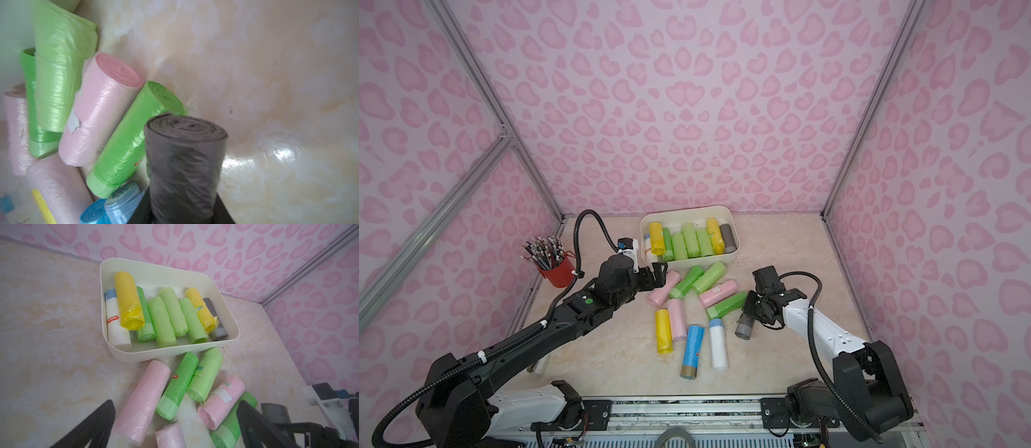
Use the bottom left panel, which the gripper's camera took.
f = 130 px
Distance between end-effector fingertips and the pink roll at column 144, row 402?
15.4 cm
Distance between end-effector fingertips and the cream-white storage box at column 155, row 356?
18.8 cm
